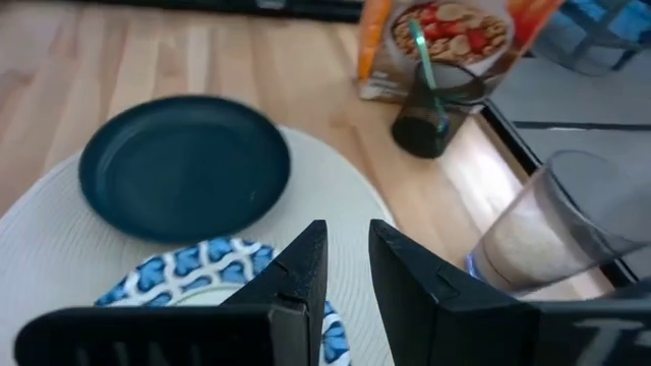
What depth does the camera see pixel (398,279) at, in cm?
About 8.3 centimeters.
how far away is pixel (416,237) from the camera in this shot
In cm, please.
About 36.0 centimeters.
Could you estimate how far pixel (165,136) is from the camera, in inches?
About 14.3 inches.
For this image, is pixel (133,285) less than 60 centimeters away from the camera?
Yes.
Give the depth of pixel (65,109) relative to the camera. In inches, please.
About 14.9 inches.
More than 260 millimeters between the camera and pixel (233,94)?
Yes.
